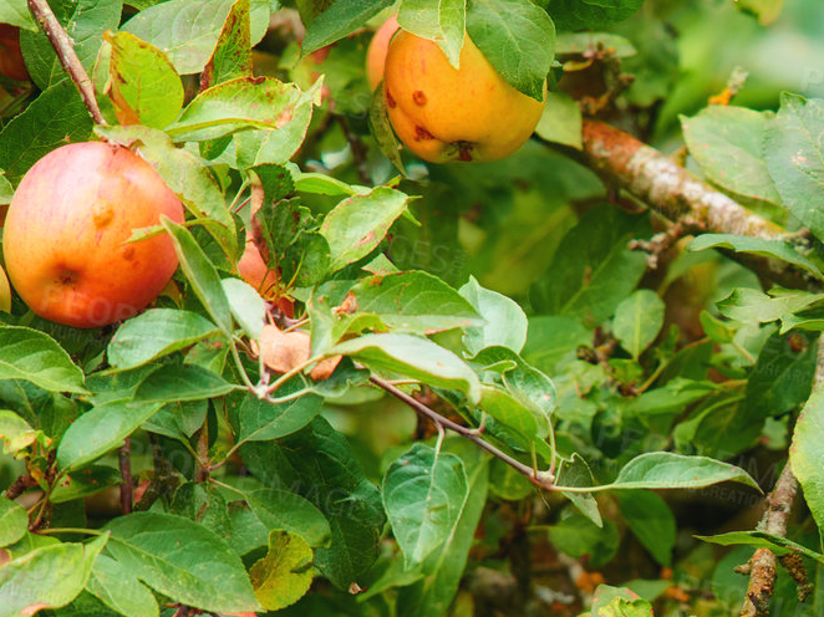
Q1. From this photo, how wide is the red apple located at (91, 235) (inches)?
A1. 2.8 inches

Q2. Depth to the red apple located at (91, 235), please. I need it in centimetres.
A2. 93.9 centimetres

